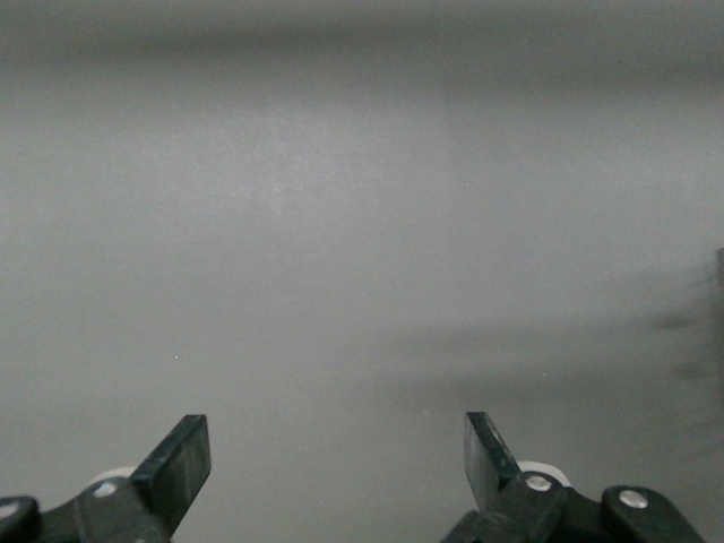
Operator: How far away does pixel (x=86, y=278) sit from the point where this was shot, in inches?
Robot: 22.0 inches
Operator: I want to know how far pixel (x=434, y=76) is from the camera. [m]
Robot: 0.520 metres
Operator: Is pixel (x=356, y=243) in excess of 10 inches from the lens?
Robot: yes
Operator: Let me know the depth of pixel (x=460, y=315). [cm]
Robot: 54.6 centimetres
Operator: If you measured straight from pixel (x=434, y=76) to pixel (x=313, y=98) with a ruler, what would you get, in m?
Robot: 0.147 metres
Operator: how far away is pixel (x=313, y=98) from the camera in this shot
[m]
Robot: 0.527 metres
